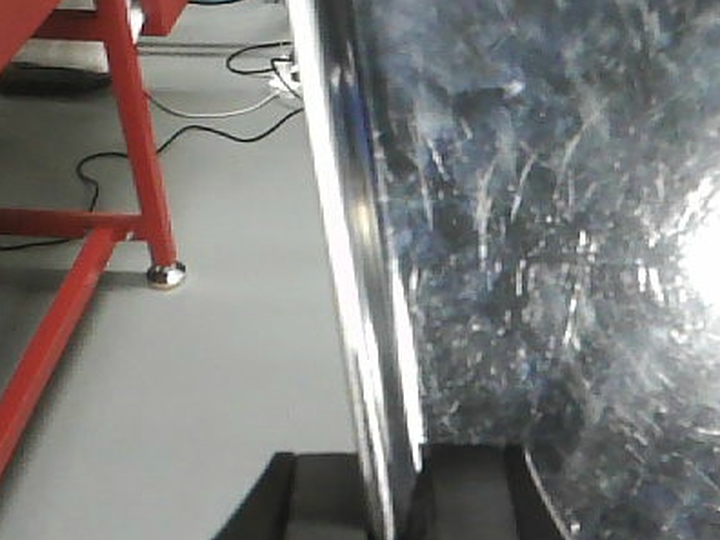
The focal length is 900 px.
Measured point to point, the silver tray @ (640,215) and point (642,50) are 30mm apart.
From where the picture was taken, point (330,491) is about 101mm away.
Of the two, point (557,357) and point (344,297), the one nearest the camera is point (344,297).
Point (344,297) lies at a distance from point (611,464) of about 62mm.
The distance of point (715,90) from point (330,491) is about 107mm.
